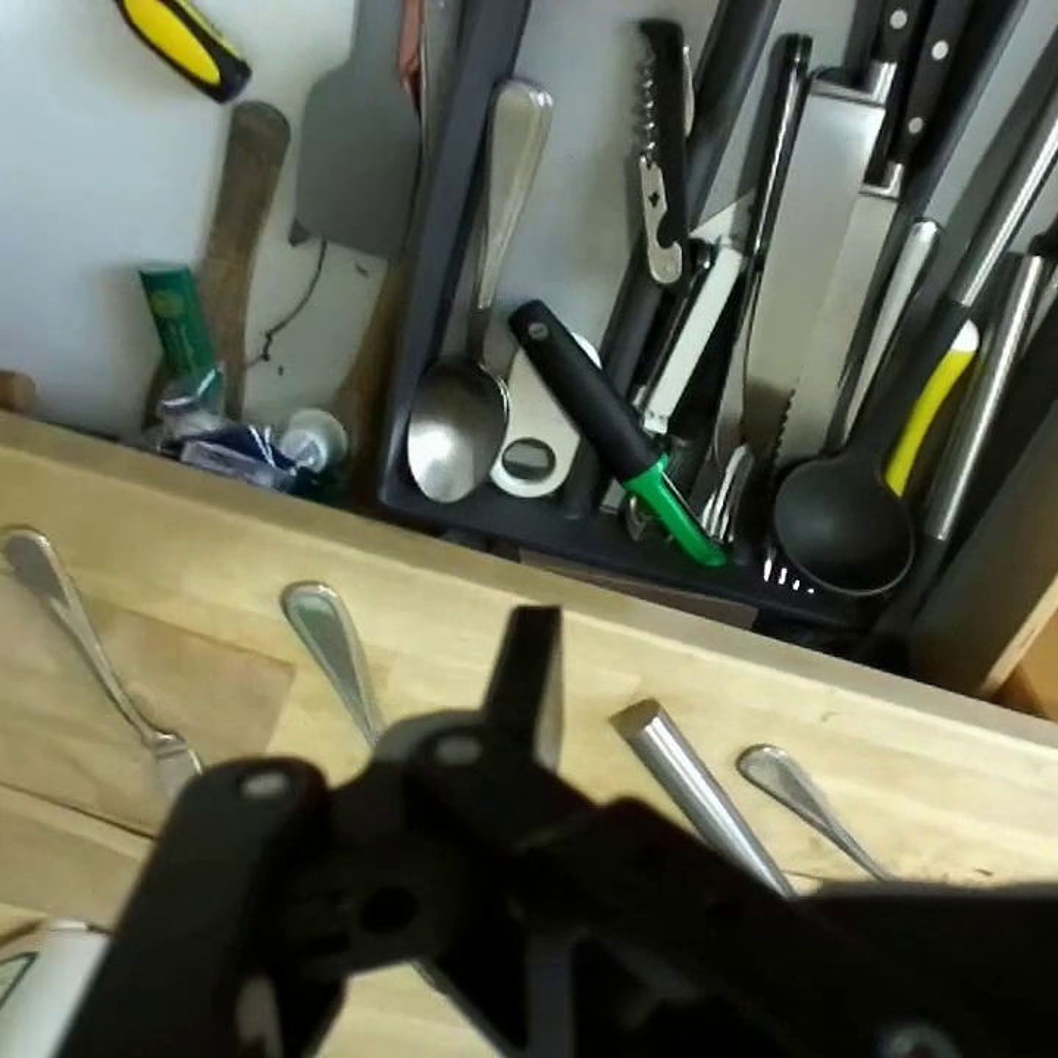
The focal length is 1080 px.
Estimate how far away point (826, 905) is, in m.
0.095
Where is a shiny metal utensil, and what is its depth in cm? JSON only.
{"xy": [30, 553], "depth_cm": 42.1}
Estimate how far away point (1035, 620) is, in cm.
58.4
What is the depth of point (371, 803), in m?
0.114
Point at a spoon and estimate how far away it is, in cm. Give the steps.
Pixel: (462, 401)
Opposite edges: (437, 501), (546, 93)
Size in the image = √((546 - 437)² + (501 - 93)²) = 422 px
Real size ≈ 22.1 cm
Depth = focal length · real size / size in the image = 1080 · 22.1 / 422 = 56.6 cm
